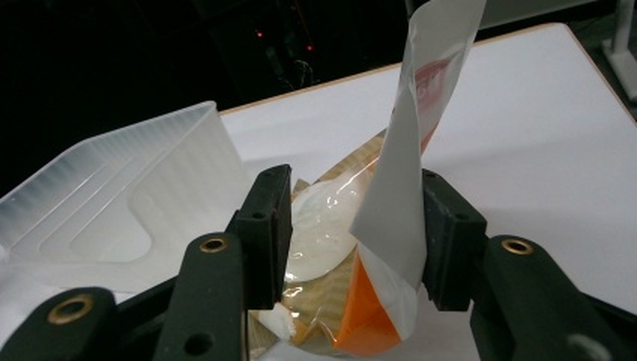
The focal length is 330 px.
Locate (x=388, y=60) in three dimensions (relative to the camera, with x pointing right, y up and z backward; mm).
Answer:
(392, 663, -1815)

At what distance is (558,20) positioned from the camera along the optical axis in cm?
141.1

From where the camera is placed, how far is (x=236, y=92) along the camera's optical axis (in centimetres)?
158.2

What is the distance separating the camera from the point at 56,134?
1.18 metres

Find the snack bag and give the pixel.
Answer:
(361, 248)

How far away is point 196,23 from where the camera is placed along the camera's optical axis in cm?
131.4

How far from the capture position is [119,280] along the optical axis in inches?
9.57

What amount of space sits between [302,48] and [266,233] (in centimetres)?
212.4

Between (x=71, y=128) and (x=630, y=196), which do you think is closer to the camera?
(x=630, y=196)

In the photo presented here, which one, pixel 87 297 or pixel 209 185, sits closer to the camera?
pixel 87 297

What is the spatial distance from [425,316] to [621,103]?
0.20 metres

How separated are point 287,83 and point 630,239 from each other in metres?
1.86

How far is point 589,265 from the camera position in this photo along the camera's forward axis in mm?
154

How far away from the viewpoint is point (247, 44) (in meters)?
1.53

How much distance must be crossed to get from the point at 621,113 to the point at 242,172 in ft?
0.94

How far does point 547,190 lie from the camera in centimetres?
19.5

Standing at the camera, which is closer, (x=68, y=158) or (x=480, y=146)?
(x=480, y=146)

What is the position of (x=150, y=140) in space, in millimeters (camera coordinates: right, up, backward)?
(-174, 41, -339)
